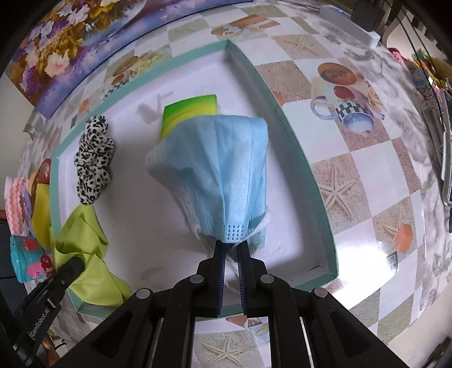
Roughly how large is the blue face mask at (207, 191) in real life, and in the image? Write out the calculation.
Physical size ≈ 7.6 cm
Endpoints: (206, 114), (208, 236)
Apparent size = √((208 - 206)² + (236 - 114)²) = 122 px
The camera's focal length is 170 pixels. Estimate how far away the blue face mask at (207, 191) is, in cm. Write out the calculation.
Distance = focal length · physical size / apparent size = 170 · 7.6 / 122 = 10.6 cm
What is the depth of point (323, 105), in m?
0.133
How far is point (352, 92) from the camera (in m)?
0.128
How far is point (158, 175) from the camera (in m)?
0.111
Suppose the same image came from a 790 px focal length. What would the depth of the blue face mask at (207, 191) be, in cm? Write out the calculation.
Distance = focal length · physical size / apparent size = 790 · 7.6 / 122 = 49.2 cm
